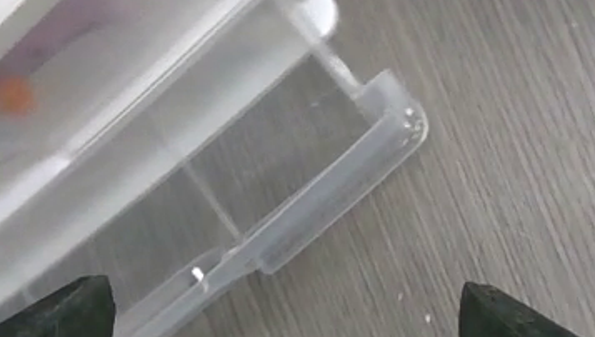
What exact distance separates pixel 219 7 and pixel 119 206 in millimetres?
113

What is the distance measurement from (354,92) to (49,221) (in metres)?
0.129

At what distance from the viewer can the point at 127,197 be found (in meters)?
0.272

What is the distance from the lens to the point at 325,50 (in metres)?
0.253

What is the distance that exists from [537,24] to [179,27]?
0.118 meters

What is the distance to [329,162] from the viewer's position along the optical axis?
0.826ft

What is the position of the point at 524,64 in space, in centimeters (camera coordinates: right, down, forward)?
(7.4, -3.4, 23.5)

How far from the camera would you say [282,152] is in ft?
0.840

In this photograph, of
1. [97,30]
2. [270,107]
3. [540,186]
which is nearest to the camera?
[97,30]

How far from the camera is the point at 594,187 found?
0.228m

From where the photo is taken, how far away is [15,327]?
0.112 m

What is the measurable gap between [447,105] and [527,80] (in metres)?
0.027

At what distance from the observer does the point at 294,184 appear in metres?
0.255

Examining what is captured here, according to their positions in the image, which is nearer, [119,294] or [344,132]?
[344,132]

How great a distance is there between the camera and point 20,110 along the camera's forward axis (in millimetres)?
192

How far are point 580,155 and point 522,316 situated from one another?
0.418 feet

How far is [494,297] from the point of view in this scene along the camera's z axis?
0.132m

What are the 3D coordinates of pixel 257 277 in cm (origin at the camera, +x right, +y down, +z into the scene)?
(-1.4, 3.9, 25.7)

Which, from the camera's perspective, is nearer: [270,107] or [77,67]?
[77,67]

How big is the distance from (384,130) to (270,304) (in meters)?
0.073

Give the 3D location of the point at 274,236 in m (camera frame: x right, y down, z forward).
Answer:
(-0.008, 0.024, 0.256)

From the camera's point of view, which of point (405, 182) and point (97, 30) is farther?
point (405, 182)

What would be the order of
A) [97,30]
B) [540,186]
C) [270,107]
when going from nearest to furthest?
[97,30], [540,186], [270,107]
